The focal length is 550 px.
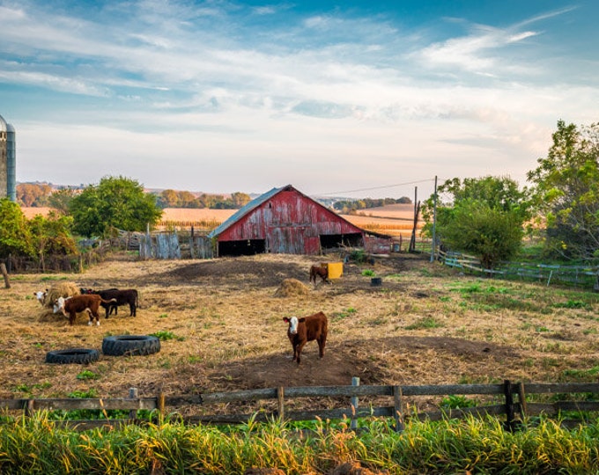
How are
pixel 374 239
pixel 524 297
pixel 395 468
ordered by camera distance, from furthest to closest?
pixel 374 239
pixel 524 297
pixel 395 468

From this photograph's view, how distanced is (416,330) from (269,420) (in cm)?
981

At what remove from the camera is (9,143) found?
240 feet

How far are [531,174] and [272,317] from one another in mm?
21537

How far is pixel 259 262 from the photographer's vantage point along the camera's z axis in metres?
36.2

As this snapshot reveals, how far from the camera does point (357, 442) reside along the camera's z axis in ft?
23.7

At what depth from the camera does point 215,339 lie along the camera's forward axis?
1588 cm

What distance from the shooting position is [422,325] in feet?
57.7

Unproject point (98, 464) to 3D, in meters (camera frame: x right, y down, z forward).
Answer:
(-2.51, 2.84, 6.91)

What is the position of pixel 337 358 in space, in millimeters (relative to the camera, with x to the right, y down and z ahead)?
(892, 2818, 12891)

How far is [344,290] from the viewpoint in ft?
85.9

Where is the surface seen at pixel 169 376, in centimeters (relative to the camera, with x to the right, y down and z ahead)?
(-281, 302, 1198)

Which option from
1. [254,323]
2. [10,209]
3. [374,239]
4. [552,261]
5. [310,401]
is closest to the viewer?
[310,401]

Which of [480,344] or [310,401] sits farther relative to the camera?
[480,344]

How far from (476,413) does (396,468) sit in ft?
7.26

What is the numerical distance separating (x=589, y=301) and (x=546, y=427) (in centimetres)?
1881

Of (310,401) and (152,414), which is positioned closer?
(152,414)

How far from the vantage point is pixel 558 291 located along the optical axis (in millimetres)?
27484

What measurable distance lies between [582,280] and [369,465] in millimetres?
29133

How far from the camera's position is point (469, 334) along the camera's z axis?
16344 millimetres

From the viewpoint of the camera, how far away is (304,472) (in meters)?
6.62

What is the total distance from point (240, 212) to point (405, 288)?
1055 inches

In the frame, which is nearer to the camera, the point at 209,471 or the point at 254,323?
the point at 209,471
